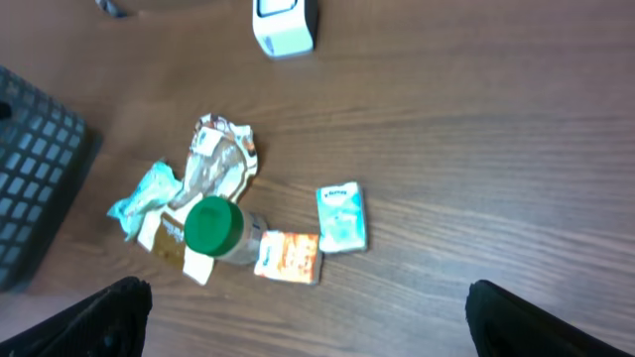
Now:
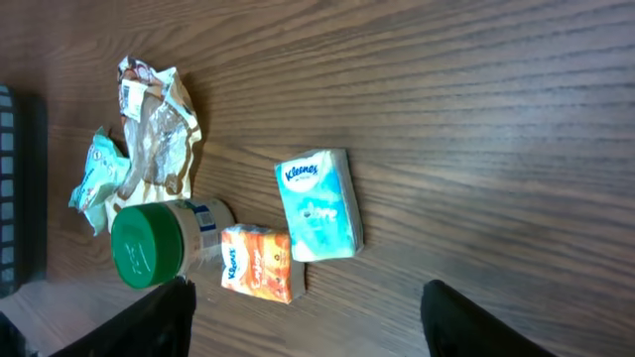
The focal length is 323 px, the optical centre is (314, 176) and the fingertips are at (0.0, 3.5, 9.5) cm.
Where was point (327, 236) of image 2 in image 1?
[348, 232]
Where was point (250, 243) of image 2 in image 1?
[286, 239]
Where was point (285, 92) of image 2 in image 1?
[324, 152]
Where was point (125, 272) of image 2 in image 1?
[195, 240]
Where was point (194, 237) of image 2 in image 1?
[249, 228]
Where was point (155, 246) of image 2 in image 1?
[230, 223]
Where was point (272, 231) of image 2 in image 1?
[304, 232]
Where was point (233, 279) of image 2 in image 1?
[266, 267]
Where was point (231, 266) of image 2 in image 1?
[265, 258]
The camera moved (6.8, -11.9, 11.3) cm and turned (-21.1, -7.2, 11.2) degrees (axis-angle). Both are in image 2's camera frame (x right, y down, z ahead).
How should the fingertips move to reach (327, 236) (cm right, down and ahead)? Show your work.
Same point in image 1: (348, 232)
Lens distortion: small
With the camera's turn undone = (348, 232) rotated by (21.1, 7.2, -11.2) degrees = (389, 100)
Shift in y = 100 - 236 = -136 px
Pixels from centre = 100 - 176 = -76 px
Depth = (focal length · move down - pixels from centre · move ahead) / shift = (323 · (-11.9) - (-76) · 11.3) / (-136) = (-3843.7 - (-858.8)) / (-136) = -2984.9 / (-136) = 21.9 cm
Right of the camera = (x - centre x) · depth / focal length = (327 - 314) · 21.9 / 323 = 0.9 cm
Down from the camera = (y - centre y) · depth / focal length = (236 - 176) · 21.9 / 323 = 4.1 cm
Offset = (right, down, depth) - fingertips = (0.9, 4.1, 21.9) - (0.0, 3.5, 9.5) = (0.9, 0.6, 12.4) cm
If I closed now, would that point be between the fingertips? no
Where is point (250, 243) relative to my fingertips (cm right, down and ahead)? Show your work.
Same point in image 1: (286, 239)
Lens distortion: small
With the camera's turn undone = (286, 239) rotated by (21.1, 7.2, -11.2) degrees = (328, 120)
Shift in y = 120 - 243 = -123 px
Pixels from centre = 120 - 176 = -56 px
Depth = (focal length · move down - pixels from centre · move ahead) / shift = (323 · (-11.9) - (-56) · 11.3) / (-123) = (-3843.7 - (-632.8)) / (-123) = -3210.9 / (-123) = 26.1 cm
Right of the camera = (x - centre x) · depth / focal length = (250 - 314) · 26.1 / 323 = -5.2 cm
Down from the camera = (y - centre y) · depth / focal length = (243 - 176) · 26.1 / 323 = 5.4 cm
Offset = (right, down, depth) - fingertips = (-5.2, 5.4, 26.1) - (0.0, 3.5, 9.5) = (-5.2, 1.9, 16.6) cm
If I closed now, would that point be between the fingertips? no
